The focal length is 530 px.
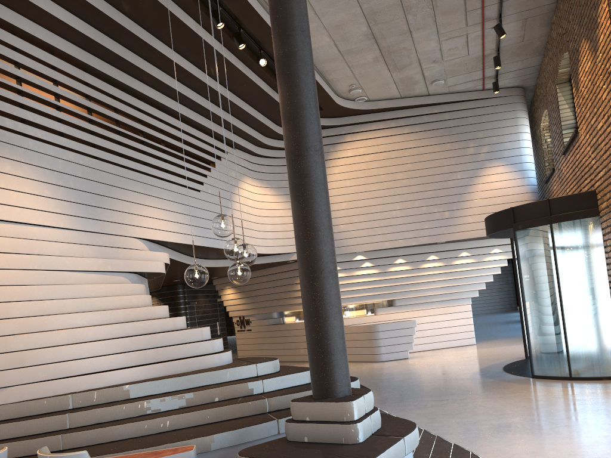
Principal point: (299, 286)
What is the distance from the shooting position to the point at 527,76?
11.9 metres

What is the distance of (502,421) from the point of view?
603cm

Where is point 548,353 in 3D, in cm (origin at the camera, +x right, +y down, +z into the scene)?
(387, 105, 818)

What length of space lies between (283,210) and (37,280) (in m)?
7.52

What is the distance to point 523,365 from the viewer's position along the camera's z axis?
32.0 ft

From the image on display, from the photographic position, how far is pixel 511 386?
7961 millimetres

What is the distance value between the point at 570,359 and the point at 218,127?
301 inches

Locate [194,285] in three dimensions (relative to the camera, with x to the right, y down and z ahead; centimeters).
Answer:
(-72, 0, 362)

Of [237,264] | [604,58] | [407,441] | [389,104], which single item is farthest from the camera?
[389,104]

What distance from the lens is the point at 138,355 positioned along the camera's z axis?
21.1 ft

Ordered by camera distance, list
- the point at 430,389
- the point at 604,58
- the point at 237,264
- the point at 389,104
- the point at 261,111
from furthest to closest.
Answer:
the point at 389,104 → the point at 261,111 → the point at 430,389 → the point at 604,58 → the point at 237,264

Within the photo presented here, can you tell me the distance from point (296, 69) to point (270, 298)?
10.5 meters

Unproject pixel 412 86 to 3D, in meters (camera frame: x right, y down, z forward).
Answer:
(2.53, -4.45, 11.74)

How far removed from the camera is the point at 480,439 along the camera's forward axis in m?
5.43

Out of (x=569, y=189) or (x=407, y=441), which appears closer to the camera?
(x=407, y=441)

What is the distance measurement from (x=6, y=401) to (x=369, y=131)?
32.7ft

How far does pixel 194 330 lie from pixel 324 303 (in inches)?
107

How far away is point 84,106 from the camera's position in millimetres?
7358

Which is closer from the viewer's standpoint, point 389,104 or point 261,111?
point 261,111

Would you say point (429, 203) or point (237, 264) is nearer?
point (237, 264)

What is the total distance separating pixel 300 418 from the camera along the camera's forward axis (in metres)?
4.84

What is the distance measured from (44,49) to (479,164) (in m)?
9.47

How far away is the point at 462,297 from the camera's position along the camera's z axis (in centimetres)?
1398
